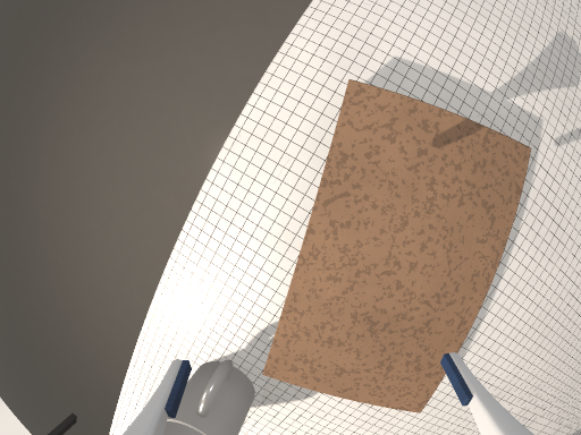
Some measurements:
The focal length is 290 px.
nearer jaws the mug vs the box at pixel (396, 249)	The box
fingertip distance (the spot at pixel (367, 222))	0.113 meters
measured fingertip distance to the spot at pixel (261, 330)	0.182 meters
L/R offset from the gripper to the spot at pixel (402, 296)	Right 0.066 meters
